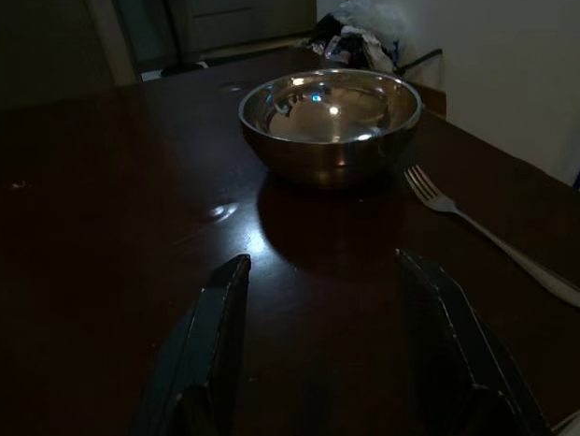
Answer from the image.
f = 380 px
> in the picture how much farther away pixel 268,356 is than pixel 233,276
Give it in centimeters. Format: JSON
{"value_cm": 13.8}
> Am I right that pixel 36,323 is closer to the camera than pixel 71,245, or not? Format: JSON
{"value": true}
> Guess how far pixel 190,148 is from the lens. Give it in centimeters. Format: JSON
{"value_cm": 44.7}
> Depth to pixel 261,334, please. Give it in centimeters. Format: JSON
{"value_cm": 24.7}
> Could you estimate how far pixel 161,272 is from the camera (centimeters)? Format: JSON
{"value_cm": 29.6}
